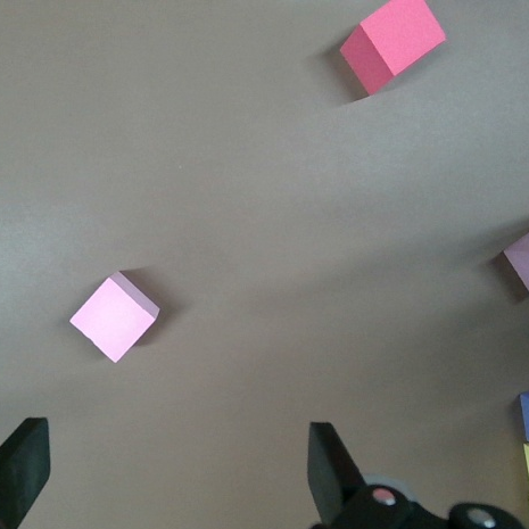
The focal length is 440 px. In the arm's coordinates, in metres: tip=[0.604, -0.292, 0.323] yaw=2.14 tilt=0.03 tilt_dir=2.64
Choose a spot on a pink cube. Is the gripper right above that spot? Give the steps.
Pink cube: pixel (118, 313)
Spot straight below the gripper: (191, 312)
Offset right in the picture ~ -0.069 m
Offset up in the picture ~ 0.010 m
Picture right, in the arm's axes = (cos(yaw), sin(yaw)) = (cos(2.14), sin(2.14)) = (-0.539, 0.842)
Picture up, in the arm's axes = (-sin(yaw), cos(yaw)) = (-0.842, -0.539)
Move = offset right * picture right + offset up * picture up = -0.069 * (-0.539, 0.842) + 0.010 * (-0.842, -0.539) = (0.029, -0.063) m
New position = tip + move = (0.604, -0.292) + (0.029, -0.063) = (0.633, -0.355) m
Distance to move = sqrt(0.029**2 + (-0.063)**2) = 0.069 m
Lined up (within 0.02 m)? 0.069 >= 0.02, so no
